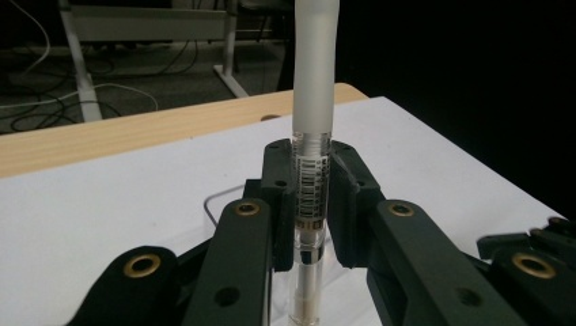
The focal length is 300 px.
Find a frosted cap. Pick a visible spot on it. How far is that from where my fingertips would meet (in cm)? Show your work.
Where the fingertips would meet: pixel (314, 180), depth ≈ 11.2 cm
Frosted cap: pixel (313, 64), depth ≈ 8.4 cm
Forward = object depth - fingertip depth = 8.4 - 11.2 = -2.8 cm
Right of the fingertips ≈ -0.3 cm
Down from the fingertips ≈ -3.5 cm
Straight-line distance = √(forward² + right² + down²) = √((-2.8)² + (-0.3)² + (-3.5)²) = 4.5 cm
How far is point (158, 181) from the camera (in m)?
0.311
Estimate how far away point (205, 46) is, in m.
2.097
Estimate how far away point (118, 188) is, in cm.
29.5
